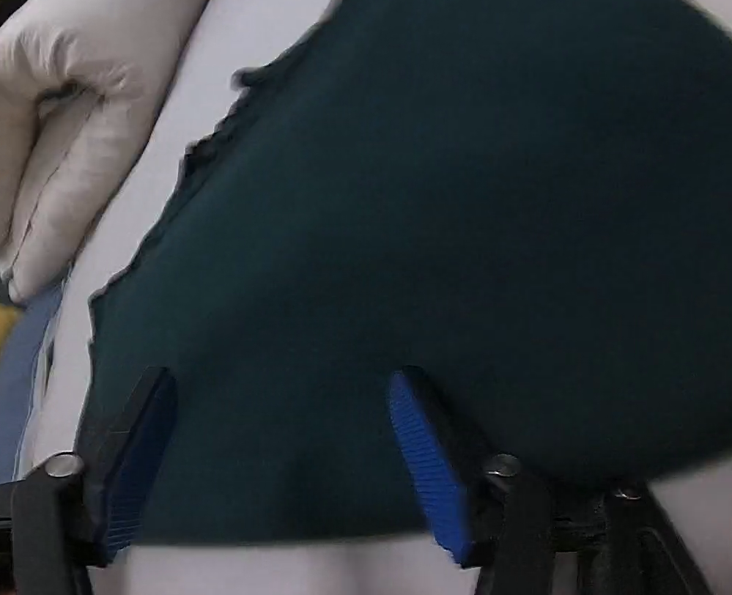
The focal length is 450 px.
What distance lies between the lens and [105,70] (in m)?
0.605

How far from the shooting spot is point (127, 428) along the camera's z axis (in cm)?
8.2

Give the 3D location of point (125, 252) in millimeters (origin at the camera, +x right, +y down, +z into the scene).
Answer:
(-280, -52, 478)

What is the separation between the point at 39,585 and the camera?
41 mm

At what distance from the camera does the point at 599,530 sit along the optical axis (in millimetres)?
65

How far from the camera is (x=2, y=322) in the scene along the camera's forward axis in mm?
1220

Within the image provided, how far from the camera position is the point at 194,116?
1.455 ft

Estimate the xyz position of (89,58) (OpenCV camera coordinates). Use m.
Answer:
(-0.448, -0.403, 0.578)

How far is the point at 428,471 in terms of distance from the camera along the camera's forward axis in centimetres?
8.8

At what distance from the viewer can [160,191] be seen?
0.442m

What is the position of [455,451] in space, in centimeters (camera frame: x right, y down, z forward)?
(1.8, 2.9, 8.4)

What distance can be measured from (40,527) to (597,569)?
90mm

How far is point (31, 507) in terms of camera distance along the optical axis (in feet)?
0.178
